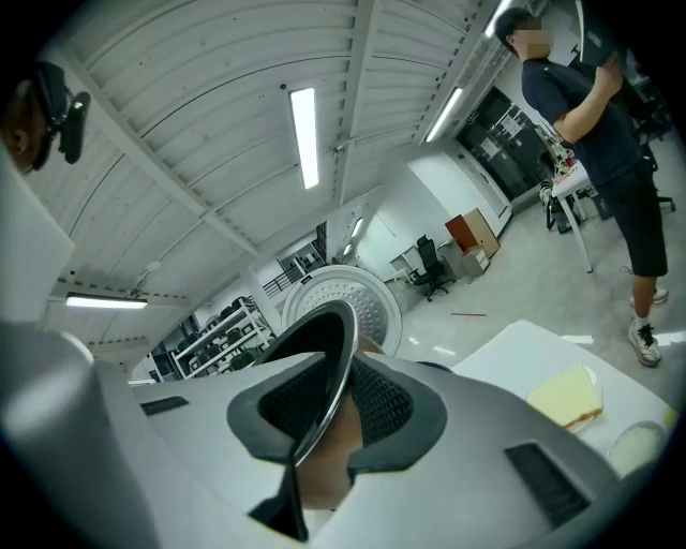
Prompt: Work out how far the spot at (193, 247) is from the camera's viewpoint. Answer in metres. A rough figure will do. Number only.
Response: 1.9

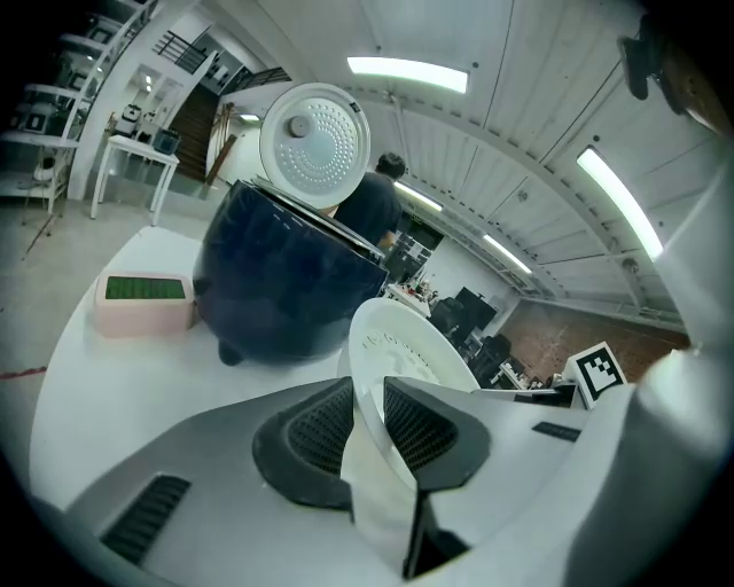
Prompt: Work out how far the spot at (393, 165) is from the camera's viewpoint. Answer in metres. A rough figure will do. Number only.
Response: 1.1

